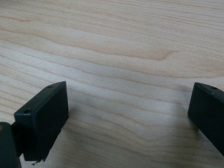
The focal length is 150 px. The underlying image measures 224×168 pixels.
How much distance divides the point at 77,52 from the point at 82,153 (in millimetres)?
76

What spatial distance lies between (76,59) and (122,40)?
4.3cm

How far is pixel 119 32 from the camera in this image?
0.136 metres

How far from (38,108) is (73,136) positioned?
0.040 metres

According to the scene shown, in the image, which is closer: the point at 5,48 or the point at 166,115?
the point at 166,115

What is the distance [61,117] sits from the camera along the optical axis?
8.1 cm

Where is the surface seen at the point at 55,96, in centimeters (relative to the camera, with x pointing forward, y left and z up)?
(7.5, 2.8, -0.6)

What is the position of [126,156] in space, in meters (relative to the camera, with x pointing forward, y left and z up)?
(0.089, -0.008, -0.043)

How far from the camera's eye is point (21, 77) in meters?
0.115

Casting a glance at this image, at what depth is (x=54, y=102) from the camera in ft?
0.243

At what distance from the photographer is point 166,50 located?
12.6 centimetres

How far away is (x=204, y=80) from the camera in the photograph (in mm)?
112

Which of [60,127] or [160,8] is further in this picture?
[160,8]

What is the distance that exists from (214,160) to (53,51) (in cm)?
13.5

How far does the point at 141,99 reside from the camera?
4.16 inches

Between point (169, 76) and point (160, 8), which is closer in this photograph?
point (169, 76)

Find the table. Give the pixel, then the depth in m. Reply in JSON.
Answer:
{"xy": [122, 52], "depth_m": 0.125}

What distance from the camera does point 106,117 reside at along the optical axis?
0.328 ft
